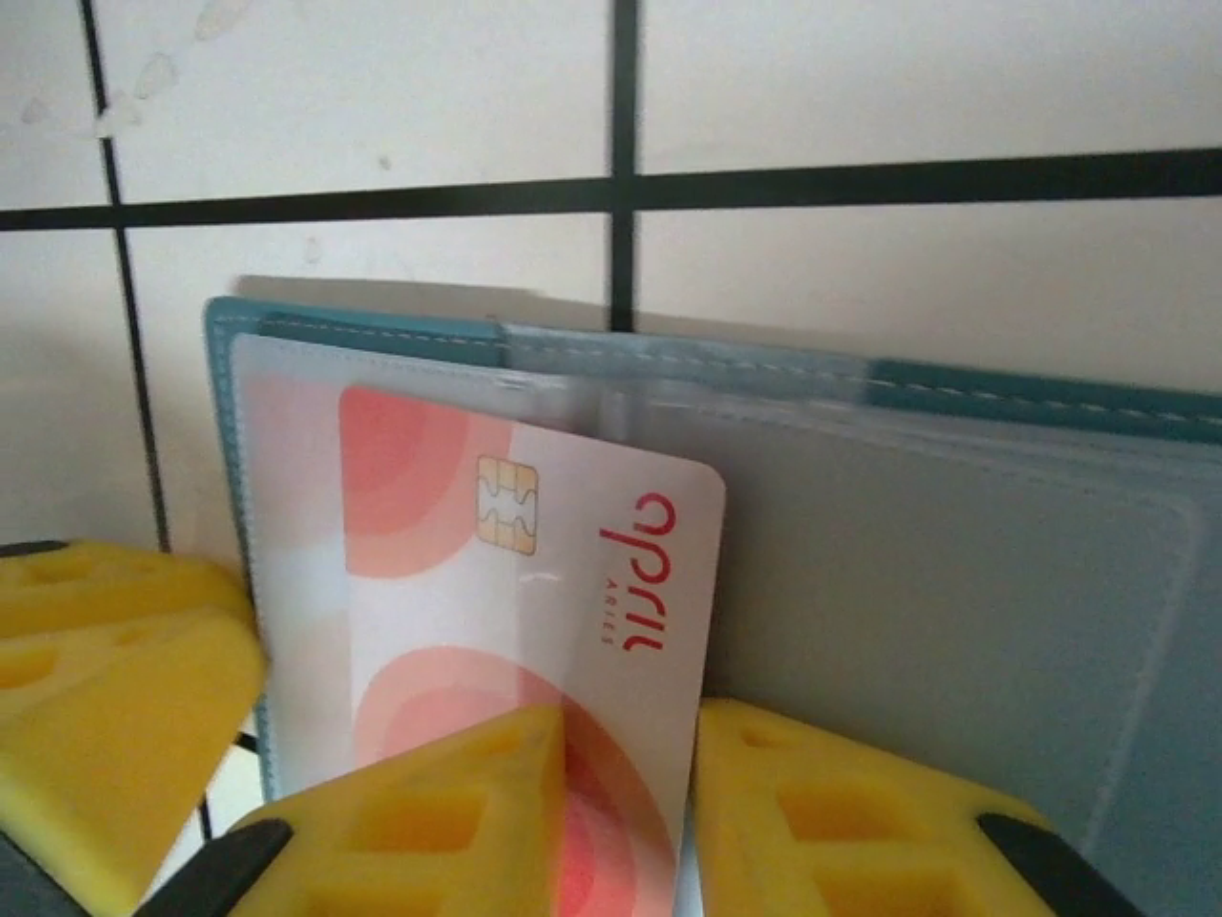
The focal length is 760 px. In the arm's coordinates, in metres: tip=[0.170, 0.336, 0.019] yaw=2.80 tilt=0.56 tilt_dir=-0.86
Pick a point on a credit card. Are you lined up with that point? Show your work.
Credit card: pixel (516, 574)
Where the gripper would land: (627, 745)
Error right in the image: about -0.012 m
Error up in the image: about 0.022 m
Image right, in the arm's axes = (cos(yaw), sin(yaw)) = (cos(2.80), sin(2.80)) = (-0.942, 0.335)
Image up, in the arm's axes = (-sin(yaw), cos(yaw)) = (-0.335, -0.942)
Move = error right * image right + error up * image up = -0.012 * (-0.942, 0.335) + 0.022 * (-0.335, -0.942) = (0.004, -0.025) m
Target = tip + move = (0.170, 0.336) + (0.004, -0.025) = (0.174, 0.311) m
Distance to move = sqrt(0.004^2 + (-0.025)^2) = 0.025 m
Lined up (within 0.02 m)? 0.025 >= 0.02, so no
